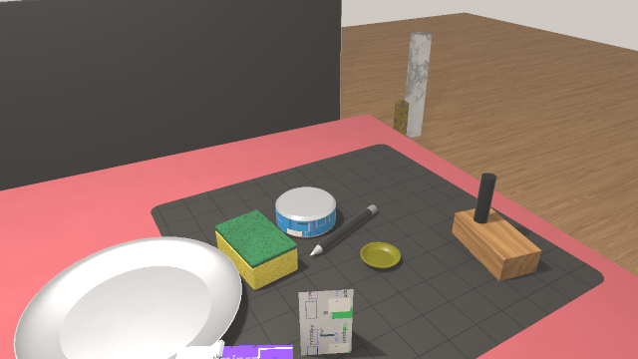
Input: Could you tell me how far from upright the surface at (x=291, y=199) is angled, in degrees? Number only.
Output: 90
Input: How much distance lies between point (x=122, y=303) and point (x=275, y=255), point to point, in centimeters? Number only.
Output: 18
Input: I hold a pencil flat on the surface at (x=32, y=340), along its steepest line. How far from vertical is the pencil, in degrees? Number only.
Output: 65
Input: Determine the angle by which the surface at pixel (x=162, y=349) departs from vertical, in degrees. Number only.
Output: 90
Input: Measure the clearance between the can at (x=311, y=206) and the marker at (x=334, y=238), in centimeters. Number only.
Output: 1
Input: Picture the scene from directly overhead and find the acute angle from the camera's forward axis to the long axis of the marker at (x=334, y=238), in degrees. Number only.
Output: 41
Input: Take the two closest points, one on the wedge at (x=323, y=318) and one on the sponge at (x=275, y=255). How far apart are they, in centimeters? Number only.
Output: 8
